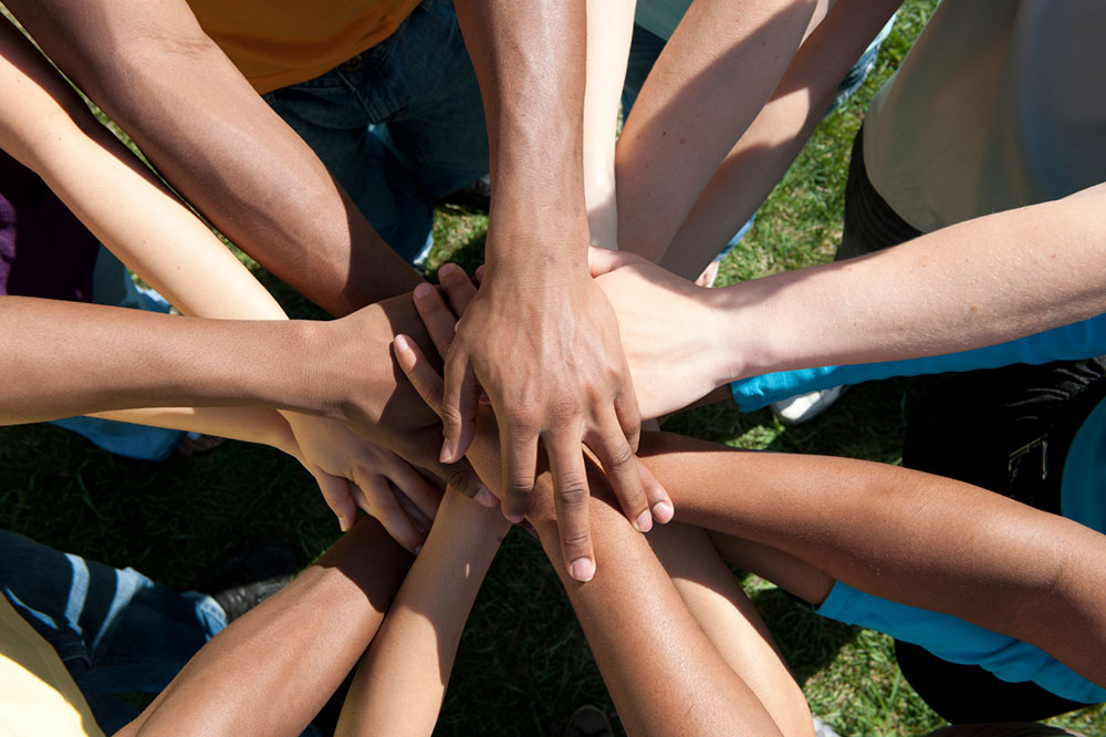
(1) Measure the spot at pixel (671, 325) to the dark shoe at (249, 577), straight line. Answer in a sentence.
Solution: The straight-line distance between the spot at pixel (671, 325) and the dark shoe at (249, 577) is 79.0 cm.
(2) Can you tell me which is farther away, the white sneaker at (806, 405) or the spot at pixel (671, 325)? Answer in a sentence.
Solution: Given the white sneaker at (806, 405) and the spot at pixel (671, 325), the farther one from the lens is the white sneaker at (806, 405).
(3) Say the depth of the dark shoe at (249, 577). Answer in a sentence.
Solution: From the lens, the dark shoe at (249, 577) is about 146.1 cm away.
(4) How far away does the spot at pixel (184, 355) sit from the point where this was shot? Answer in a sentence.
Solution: From the viewpoint of this photo, the spot at pixel (184, 355) is 89.1 cm away.
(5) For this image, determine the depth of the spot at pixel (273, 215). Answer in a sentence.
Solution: The estimated depth of the spot at pixel (273, 215) from the camera is 96.1 cm.
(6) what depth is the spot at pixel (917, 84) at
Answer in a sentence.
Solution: The spot at pixel (917, 84) lies at roughly 106.9 cm from the camera.
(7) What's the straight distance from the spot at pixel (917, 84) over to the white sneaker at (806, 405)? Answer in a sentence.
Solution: A straight line from the spot at pixel (917, 84) to the white sneaker at (806, 405) would be 55.7 cm long.
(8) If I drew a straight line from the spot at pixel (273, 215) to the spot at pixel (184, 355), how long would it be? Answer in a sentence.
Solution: distance from the spot at pixel (273, 215) to the spot at pixel (184, 355) is roughly 15.8 cm
